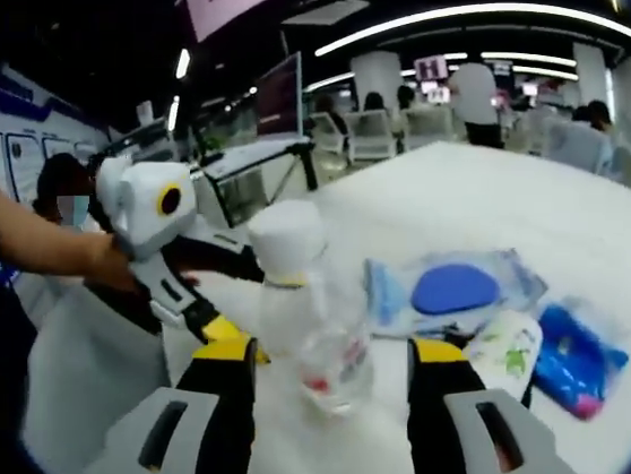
<question>Is the white cap near <287, 237> less than 4.5 cm wide? Answer yes or no.</question>
<answer>Yes</answer>
<question>What displacement of the bottle near <312, 333>, in camera-frame left/right, up/down and forward/back, would make it coincide with the white cap near <287, 237>? Use cm. Positive means right and down and forward.</question>
<answer>[-0.8, -4.4, -1.4]</answer>
